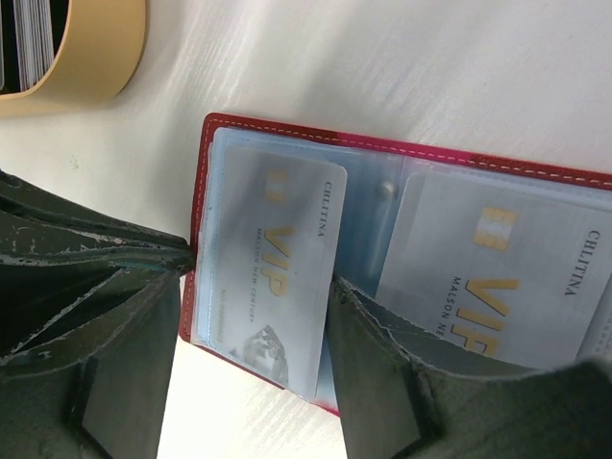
(1) If the wrist camera were remounted upside down, on which side of the gripper would the pale grey-white credit card @ (503, 255) show up in its photos, left or right? Return JSON.
Solution: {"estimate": "left"}
(2) If the pale grey-white credit card @ (503, 255) were slid straight up to the top edge of the photo, would it still be in the right half? Return JSON.
Solution: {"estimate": "yes"}
